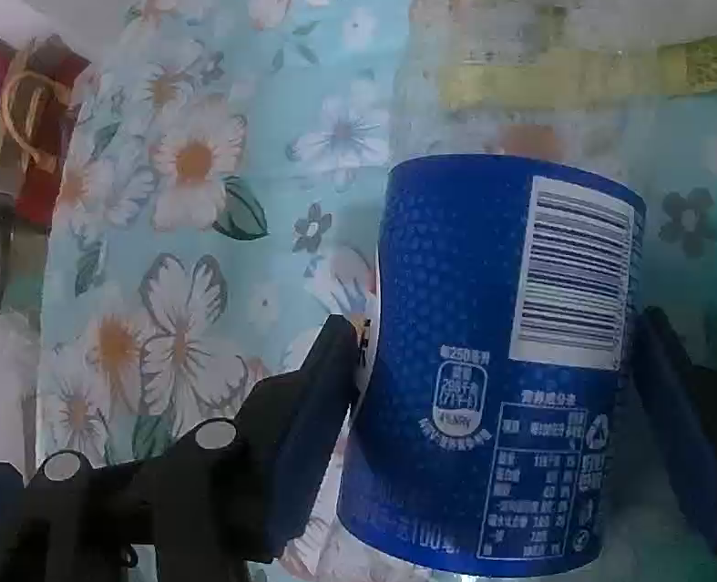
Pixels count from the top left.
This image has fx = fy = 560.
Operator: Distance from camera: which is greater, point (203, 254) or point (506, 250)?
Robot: point (203, 254)
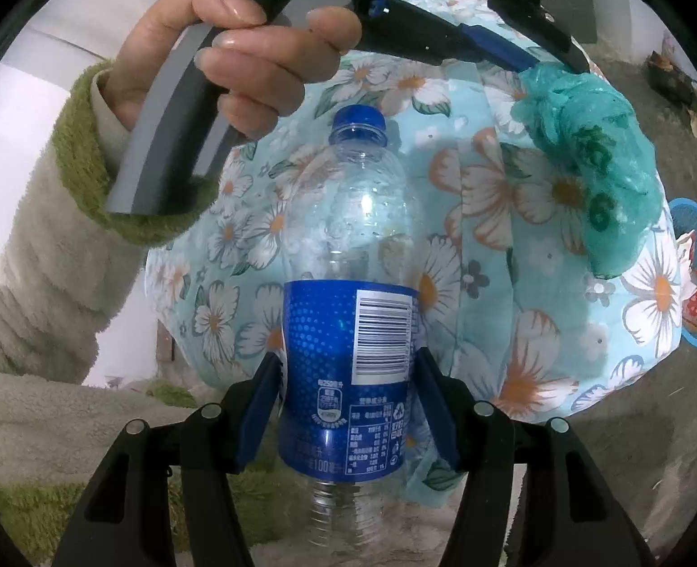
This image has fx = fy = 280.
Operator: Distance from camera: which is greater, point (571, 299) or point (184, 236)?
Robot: point (184, 236)
